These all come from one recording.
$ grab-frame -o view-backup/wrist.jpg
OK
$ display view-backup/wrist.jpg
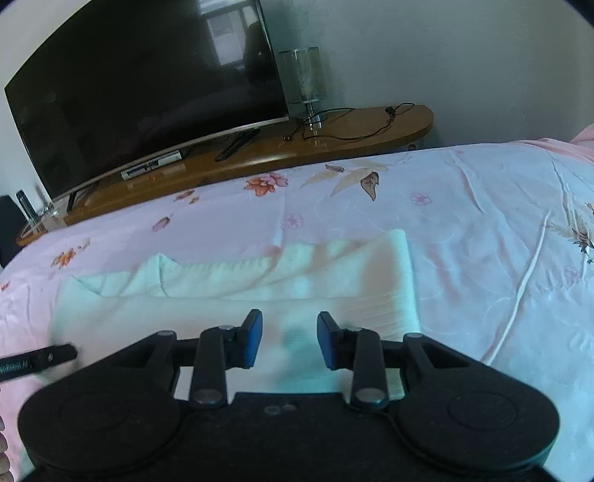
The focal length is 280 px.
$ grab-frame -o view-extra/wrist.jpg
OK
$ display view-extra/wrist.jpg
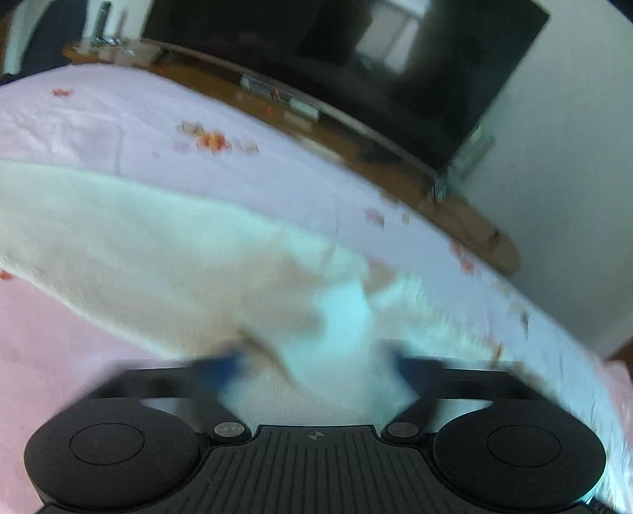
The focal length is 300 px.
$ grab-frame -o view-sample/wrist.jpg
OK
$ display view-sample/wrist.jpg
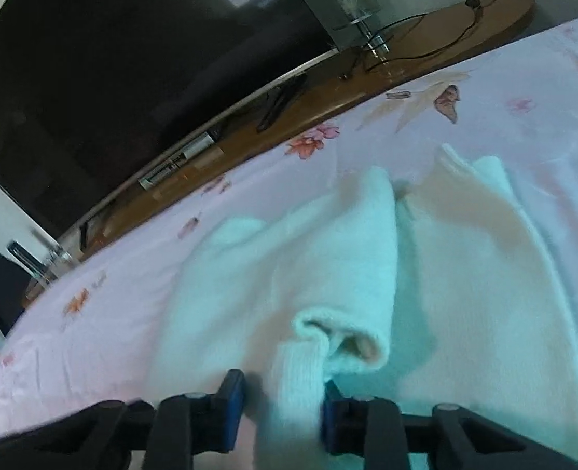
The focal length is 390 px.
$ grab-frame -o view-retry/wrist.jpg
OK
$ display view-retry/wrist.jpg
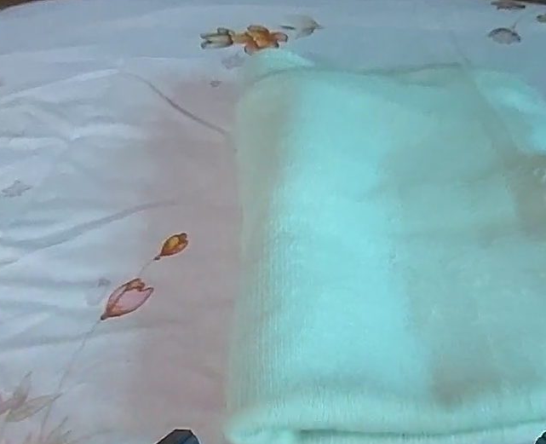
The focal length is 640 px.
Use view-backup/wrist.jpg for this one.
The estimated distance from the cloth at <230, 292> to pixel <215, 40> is 76.1 cm.
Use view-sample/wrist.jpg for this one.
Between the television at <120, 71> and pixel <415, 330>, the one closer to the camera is pixel <415, 330>.
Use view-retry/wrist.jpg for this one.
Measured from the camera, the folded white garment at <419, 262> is 28.3 cm away.
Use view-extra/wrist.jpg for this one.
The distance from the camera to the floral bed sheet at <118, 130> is 23.7 cm.
